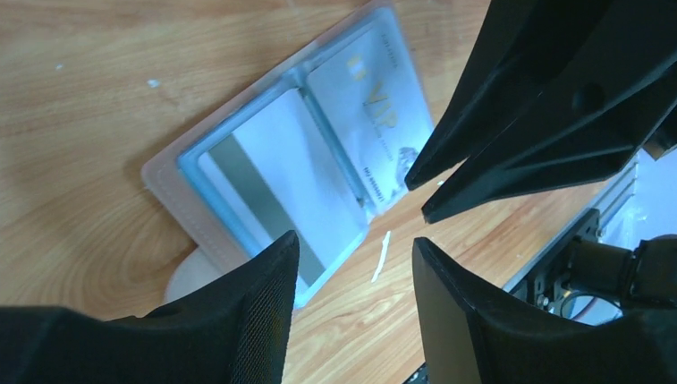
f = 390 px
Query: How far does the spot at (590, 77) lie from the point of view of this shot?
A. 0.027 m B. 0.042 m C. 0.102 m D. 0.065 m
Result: C. 0.102 m
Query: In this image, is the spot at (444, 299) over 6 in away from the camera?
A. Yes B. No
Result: B. No
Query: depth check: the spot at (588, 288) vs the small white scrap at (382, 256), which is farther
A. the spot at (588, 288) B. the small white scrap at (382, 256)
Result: A. the spot at (588, 288)
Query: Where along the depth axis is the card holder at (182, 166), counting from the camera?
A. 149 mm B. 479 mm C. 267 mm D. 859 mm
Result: A. 149 mm
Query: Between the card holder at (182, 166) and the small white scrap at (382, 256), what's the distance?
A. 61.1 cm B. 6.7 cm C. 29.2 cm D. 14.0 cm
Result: D. 14.0 cm
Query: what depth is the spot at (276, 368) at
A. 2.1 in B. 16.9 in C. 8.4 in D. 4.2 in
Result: D. 4.2 in
